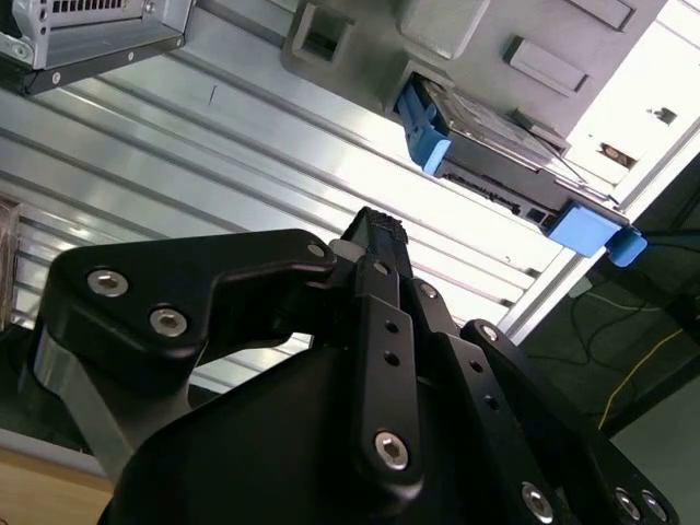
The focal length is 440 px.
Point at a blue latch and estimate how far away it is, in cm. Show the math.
Pixel: (582, 230)
Opposite edges: (559, 219), (638, 254)
Apparent size = √((638 - 559)² + (254 - 219)²) = 86 px
Physical size ≈ 4.0 cm
Distance from the camera = focal length · physical size / apparent size = 440 · 4.0 / 86 = 20.5 cm
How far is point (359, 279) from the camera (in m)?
0.111
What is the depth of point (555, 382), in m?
1.596
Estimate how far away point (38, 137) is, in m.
0.350
